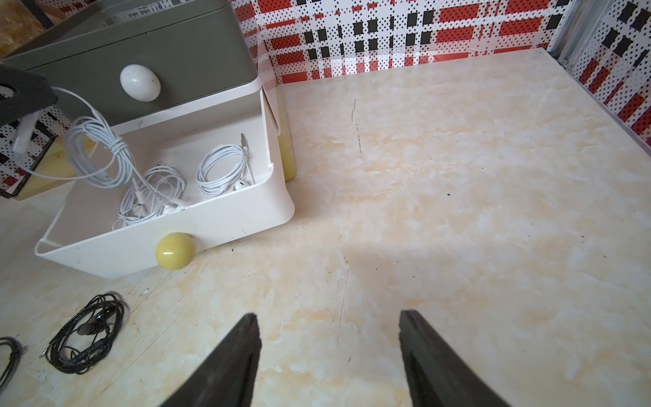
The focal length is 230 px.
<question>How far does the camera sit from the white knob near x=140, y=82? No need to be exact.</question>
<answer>~20 centimeters</answer>
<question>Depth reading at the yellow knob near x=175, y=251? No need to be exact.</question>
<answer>~18 centimeters</answer>
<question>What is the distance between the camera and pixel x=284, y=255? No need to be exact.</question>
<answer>~29 centimeters</answer>
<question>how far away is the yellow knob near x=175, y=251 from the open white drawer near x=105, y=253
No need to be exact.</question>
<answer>~7 centimeters</answer>
